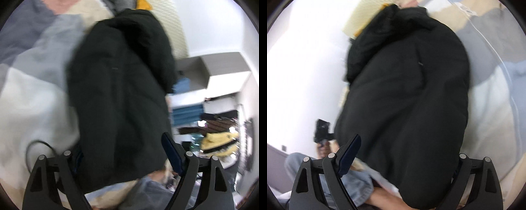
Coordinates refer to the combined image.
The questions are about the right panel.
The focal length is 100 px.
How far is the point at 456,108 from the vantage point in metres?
0.092

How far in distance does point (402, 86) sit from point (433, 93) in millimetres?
53

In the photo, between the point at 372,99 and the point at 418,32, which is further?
the point at 418,32

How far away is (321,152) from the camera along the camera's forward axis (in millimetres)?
339

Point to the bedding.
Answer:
[493,100]

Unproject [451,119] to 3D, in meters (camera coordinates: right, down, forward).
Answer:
(0.054, 0.011, 0.086)

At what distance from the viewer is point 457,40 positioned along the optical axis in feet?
0.393

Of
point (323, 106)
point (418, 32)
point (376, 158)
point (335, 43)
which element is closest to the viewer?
point (376, 158)

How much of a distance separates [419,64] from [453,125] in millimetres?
120

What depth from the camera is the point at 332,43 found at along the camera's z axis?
4.313 feet

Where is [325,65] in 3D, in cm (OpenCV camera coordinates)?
(-118.6, -71.6, 125.2)

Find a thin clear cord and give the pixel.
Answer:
(503, 63)

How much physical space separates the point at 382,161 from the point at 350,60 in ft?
1.345

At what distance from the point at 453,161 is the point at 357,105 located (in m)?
0.189

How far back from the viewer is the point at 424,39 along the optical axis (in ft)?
0.600

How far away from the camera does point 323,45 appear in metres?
1.205

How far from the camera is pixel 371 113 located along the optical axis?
16.4 centimetres

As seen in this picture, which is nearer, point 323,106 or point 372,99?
point 372,99

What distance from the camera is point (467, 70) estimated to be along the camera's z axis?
10.1 cm
